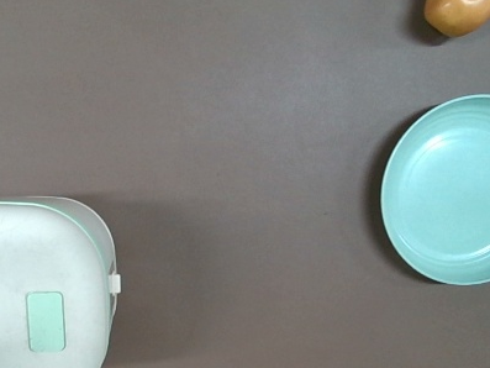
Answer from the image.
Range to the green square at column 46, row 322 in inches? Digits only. 13.2
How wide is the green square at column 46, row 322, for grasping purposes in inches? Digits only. 1.0
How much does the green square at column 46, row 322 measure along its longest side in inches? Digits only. 1.7
